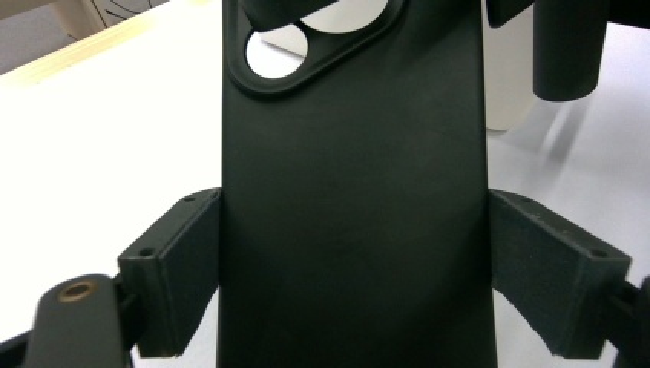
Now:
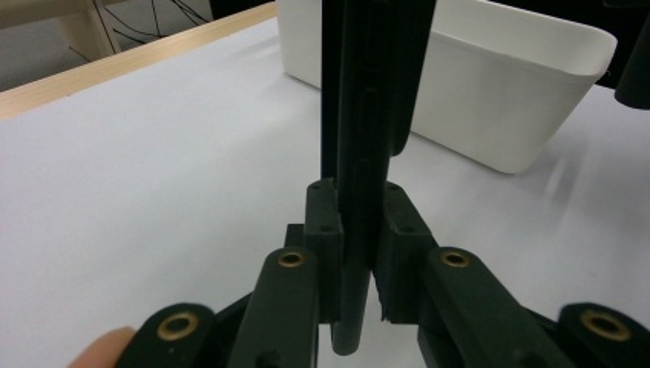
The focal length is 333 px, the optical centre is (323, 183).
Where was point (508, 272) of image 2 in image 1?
hidden
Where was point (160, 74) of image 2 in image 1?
[131, 52]
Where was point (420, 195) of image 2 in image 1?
hidden
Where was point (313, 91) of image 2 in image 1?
[290, 56]
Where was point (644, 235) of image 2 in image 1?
out of view
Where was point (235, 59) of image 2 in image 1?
[209, 29]
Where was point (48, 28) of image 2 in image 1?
[45, 16]
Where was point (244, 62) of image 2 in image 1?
[219, 31]
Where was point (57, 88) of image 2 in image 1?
[30, 76]
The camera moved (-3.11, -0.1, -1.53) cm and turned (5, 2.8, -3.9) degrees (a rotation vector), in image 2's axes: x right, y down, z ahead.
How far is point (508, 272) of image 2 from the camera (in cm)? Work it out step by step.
Match in image 1: hidden, so can't triangulate
Estimated depth ≈ 21.7 cm
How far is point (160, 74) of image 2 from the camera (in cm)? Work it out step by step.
Match in image 1: (131, 52)
Lens distortion: small
Without the rotation = (131, 52) rotated by (-5, -2.8, 3.9) degrees = (124, 68)
Disparity in x = 124 - 160 = -36 px
Pixels from centre = 124 - 323 = -199 px
Depth = (focal length * move right - pixels from centre * move ahead) / disparity = (333 * (-3.11) - (-199) * (-1.53)) / (-36) = (-1035.63 - 304.47) / (-36) = -1340.1 / (-36) = 37.2 cm
